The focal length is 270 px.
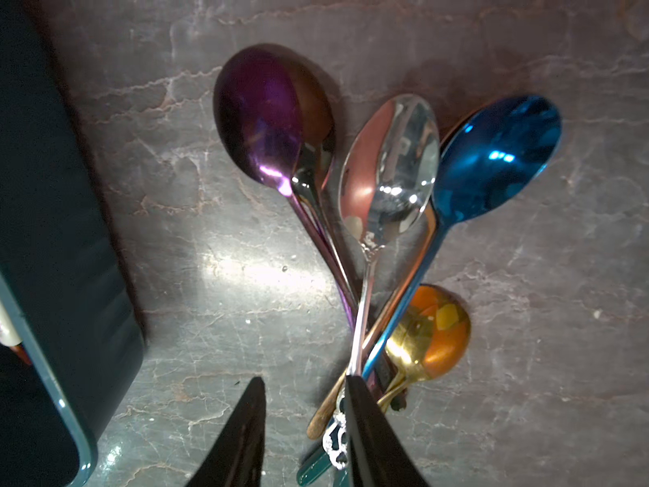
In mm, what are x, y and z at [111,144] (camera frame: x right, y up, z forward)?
(-107, 46, 128)

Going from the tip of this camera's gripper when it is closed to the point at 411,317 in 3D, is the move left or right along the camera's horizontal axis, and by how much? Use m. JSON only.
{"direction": "right", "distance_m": 0.055}

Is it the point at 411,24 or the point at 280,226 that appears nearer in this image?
the point at 411,24

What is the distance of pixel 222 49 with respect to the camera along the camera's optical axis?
115 mm

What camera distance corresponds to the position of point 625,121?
0.129m

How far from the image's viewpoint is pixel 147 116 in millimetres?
124

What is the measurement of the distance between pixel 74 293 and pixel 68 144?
0.062 meters

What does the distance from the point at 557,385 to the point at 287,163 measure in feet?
0.714

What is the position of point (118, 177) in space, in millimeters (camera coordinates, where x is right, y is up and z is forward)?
(-108, 32, 134)

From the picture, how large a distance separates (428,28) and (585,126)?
82 mm

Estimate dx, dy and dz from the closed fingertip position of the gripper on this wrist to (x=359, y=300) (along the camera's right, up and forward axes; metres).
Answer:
(0.026, 0.019, 0.064)

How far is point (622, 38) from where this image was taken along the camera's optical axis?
117 millimetres

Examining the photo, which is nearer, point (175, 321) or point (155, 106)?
point (155, 106)

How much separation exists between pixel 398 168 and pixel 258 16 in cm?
8.3

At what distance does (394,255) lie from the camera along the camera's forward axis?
15.4cm

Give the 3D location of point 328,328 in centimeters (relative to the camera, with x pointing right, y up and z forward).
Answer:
(0.2, -5.0, 17.3)

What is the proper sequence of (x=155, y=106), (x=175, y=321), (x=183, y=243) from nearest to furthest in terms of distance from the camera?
(x=155, y=106) < (x=183, y=243) < (x=175, y=321)

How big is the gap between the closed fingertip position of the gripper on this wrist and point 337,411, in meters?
0.093

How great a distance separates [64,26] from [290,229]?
13.1 cm

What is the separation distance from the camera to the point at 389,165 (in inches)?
4.34

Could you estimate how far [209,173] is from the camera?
0.442 ft

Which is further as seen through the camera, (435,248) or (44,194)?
(435,248)

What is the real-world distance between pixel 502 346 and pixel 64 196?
24.5 centimetres

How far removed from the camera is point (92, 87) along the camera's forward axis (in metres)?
0.118

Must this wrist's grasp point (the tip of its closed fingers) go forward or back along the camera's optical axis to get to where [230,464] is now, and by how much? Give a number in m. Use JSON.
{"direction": "back", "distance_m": 0.035}

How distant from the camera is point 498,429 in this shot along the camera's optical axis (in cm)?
20.8

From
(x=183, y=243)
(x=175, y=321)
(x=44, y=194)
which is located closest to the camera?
(x=44, y=194)
